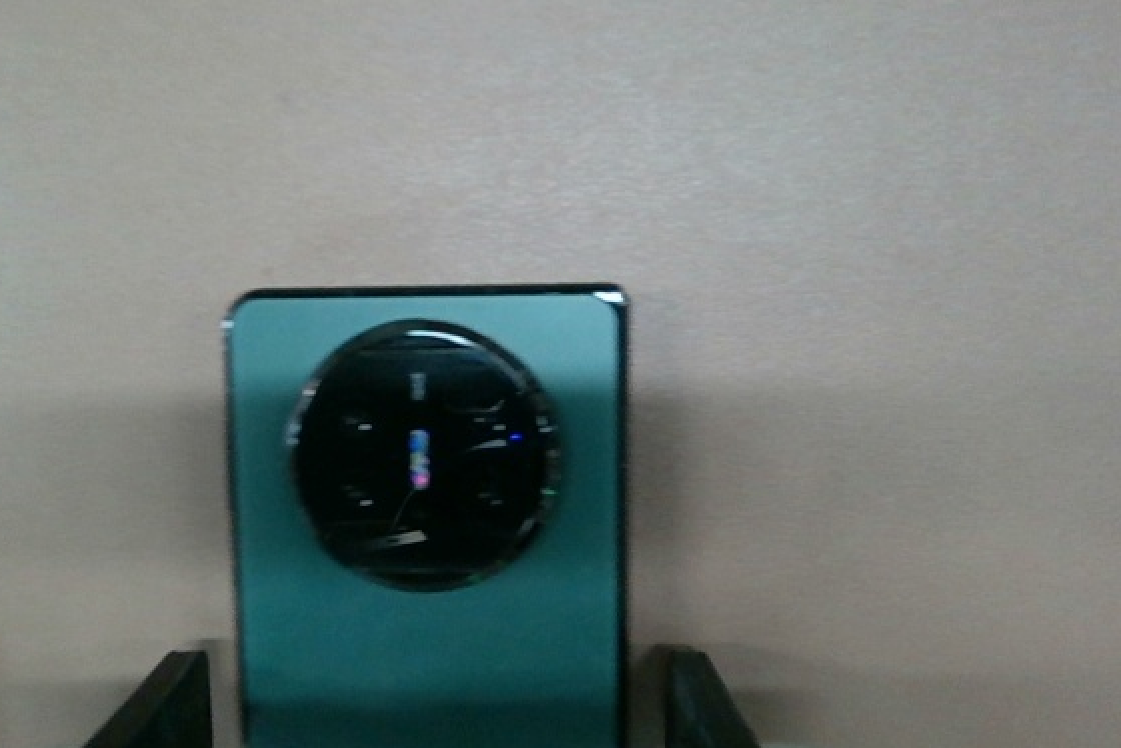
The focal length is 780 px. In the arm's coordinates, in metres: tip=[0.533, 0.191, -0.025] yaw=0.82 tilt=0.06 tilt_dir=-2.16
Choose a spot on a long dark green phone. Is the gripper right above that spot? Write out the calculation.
Long dark green phone: at (426, 691)
Spot straight below the gripper: (439, 669)
Error right in the picture ≈ 0.001 m
Error up in the picture ≈ 0.009 m (measured parallel to the ground, though from here the point appears below the landing spot)
Picture right, in the arm's axes = (cos(yaw), sin(yaw)) = (cos(0.82), sin(0.82)) = (0.682, 0.731)
Picture up, in the arm's axes = (-sin(yaw), cos(yaw)) = (-0.731, 0.682)
Move = error right · picture right + error up · picture up = 0.001 · (0.682, 0.731) + 0.009 · (-0.731, 0.682) = (-0.006, 0.007) m
Goal = tip + move = (0.533, 0.191) + (-0.006, 0.007) = (0.527, 0.198) m
Distance to move = √((-0.006)² + 0.007²) = 0.009 m
Lined up (within 0.02 m)? 0.009 < 0.02, so yes
